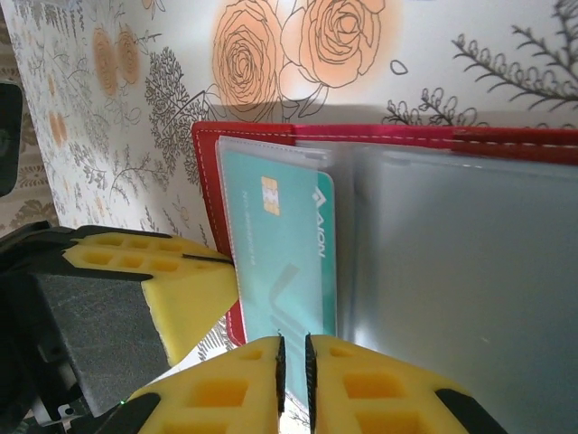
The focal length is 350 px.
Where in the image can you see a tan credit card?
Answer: no tan credit card in this image
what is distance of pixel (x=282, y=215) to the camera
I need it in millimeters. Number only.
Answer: 106
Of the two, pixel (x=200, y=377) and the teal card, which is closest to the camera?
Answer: pixel (x=200, y=377)
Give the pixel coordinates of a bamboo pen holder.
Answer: no bamboo pen holder in view
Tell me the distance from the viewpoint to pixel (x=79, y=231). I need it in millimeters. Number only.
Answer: 150
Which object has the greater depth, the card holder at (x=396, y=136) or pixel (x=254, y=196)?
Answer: pixel (x=254, y=196)
